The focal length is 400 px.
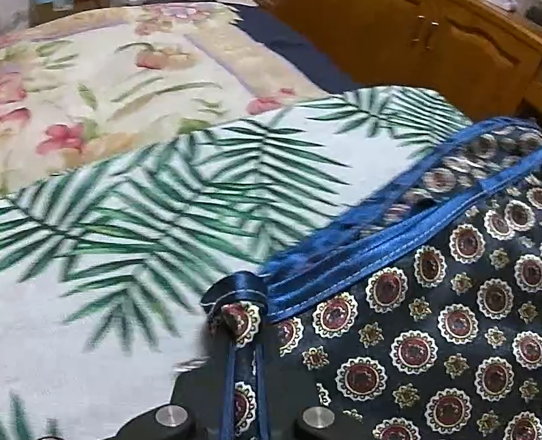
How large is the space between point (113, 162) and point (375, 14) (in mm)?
1388

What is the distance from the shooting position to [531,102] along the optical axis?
949mm

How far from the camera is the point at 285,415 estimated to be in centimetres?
8.1

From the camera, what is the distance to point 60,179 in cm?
18.1

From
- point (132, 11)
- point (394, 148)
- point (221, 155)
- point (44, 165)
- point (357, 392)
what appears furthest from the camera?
point (132, 11)

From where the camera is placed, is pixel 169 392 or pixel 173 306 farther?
pixel 173 306

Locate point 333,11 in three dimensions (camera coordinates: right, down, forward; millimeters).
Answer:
(257, -834, 1449)

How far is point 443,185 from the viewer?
0.183 meters

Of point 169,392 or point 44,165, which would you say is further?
point 44,165

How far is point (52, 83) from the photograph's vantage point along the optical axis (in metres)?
0.736

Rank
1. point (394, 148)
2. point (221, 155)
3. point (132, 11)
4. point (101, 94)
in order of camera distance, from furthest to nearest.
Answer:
1. point (132, 11)
2. point (101, 94)
3. point (394, 148)
4. point (221, 155)

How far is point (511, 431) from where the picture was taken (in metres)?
0.113

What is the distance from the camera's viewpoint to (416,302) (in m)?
0.142

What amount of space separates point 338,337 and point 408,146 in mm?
161

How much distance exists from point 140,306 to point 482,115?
4.068ft

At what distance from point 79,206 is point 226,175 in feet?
0.242

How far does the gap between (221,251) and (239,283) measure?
42 millimetres

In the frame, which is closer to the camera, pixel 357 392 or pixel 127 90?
pixel 357 392

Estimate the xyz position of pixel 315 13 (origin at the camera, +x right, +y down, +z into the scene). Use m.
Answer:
(0.197, -0.871, 1.538)

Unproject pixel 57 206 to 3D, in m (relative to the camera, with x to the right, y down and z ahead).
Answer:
(-0.099, -0.007, 0.170)

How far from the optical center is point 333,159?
22.5 cm

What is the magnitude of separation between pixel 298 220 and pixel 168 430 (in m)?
0.129

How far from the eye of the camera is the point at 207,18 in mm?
1075
